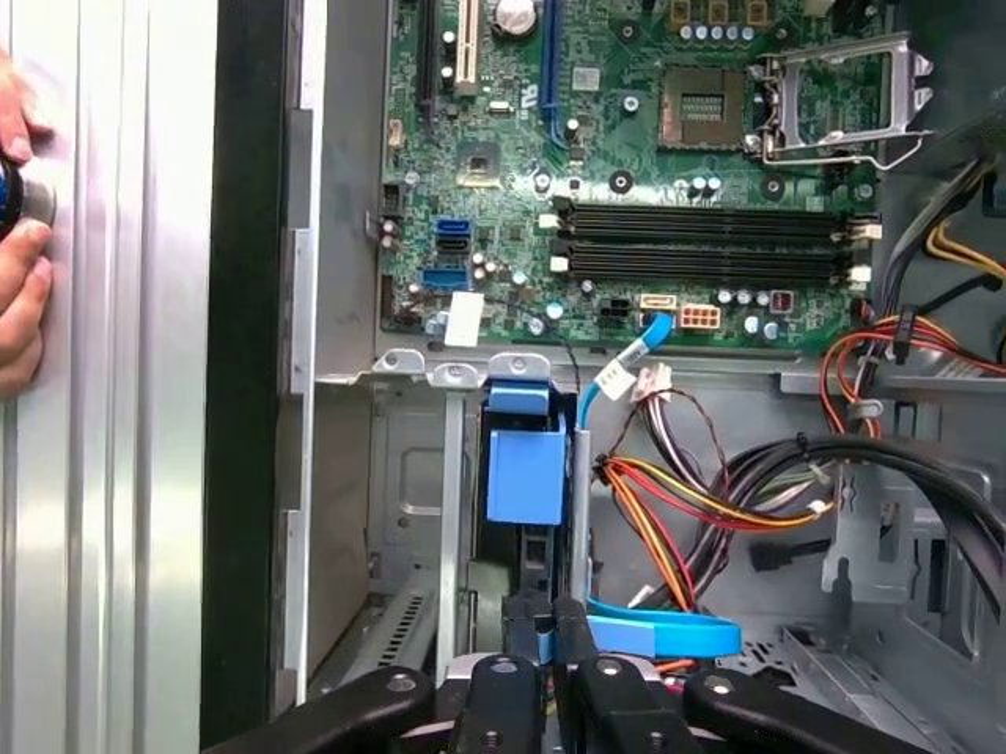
(1) Does the processor chip at 703,98 measure wider than 8.4 centimetres across?
Solution: no
